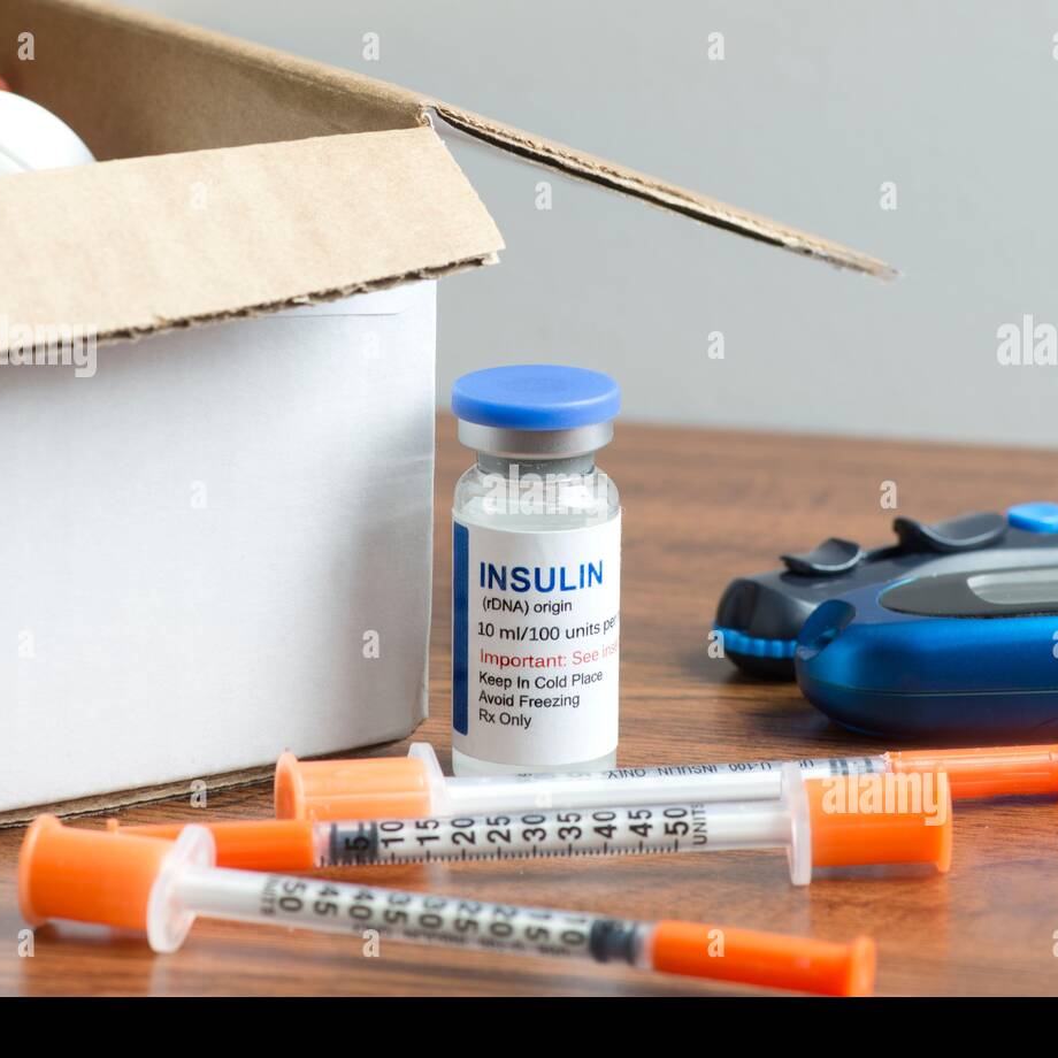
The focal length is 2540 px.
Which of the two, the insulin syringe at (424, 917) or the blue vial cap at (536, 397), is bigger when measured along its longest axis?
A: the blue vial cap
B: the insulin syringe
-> B: the insulin syringe
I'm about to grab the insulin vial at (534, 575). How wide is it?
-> 2.2 cm
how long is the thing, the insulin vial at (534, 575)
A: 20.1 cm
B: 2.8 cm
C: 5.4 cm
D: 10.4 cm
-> C: 5.4 cm
